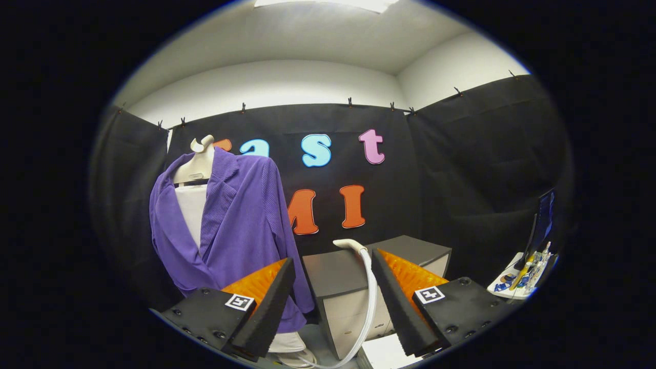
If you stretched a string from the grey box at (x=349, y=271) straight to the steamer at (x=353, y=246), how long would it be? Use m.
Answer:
0.139 m.
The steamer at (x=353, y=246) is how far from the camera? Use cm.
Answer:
63.9 cm.
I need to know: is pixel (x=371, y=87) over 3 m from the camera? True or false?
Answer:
False.
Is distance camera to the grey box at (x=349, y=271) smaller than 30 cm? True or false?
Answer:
False.
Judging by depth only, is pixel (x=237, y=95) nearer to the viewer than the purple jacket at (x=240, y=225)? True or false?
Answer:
False.
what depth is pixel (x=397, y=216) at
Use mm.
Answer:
1224 mm.
